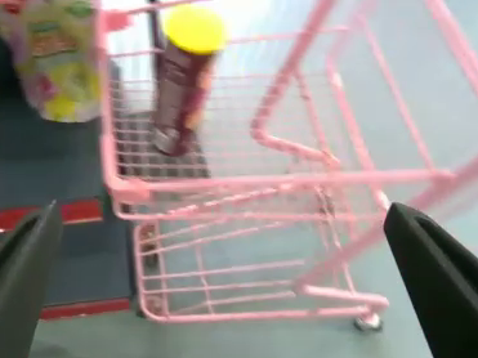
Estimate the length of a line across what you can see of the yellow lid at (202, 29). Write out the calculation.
Physical size ≈ 6.6 cm
Endpoints: (165, 29), (224, 29)
Size in pixels = 224 − 165 = 59 px
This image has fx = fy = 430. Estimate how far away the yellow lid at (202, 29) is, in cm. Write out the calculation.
Distance from the camera = focal length × physical size / size in pixels = 430 × 6.6 / 59 = 48.1 cm
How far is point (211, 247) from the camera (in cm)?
122.7
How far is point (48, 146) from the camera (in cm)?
75.5
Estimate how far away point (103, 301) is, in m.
1.05
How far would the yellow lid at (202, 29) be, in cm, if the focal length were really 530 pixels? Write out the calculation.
Distance from the camera = focal length × physical size / size in pixels = 530 × 6.6 / 59 = 59.3 cm
